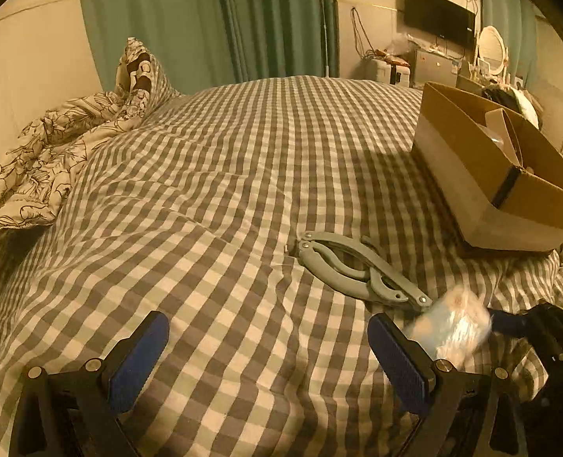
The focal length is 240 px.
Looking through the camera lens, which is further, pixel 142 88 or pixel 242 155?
pixel 142 88

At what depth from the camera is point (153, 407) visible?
0.219 ft

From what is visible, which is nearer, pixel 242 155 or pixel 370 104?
pixel 242 155

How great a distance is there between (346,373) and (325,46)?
2.292 metres

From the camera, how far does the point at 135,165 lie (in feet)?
0.826

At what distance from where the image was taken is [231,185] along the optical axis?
0.851 feet

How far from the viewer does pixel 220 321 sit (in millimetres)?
120

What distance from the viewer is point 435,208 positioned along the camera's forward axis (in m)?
0.232

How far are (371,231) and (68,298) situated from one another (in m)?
0.246

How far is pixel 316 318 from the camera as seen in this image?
165 mm

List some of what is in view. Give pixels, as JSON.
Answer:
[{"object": "cardboard box", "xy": [492, 173]}]

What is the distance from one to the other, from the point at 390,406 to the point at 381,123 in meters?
0.389

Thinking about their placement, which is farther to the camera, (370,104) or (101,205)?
(370,104)

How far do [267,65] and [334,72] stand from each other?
581mm

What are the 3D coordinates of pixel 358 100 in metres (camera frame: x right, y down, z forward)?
(0.153, -0.254, 0.412)

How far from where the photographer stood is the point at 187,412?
72mm

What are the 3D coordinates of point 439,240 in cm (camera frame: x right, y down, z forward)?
(15.9, 0.9, 20.6)

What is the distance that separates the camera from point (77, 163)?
27.0cm
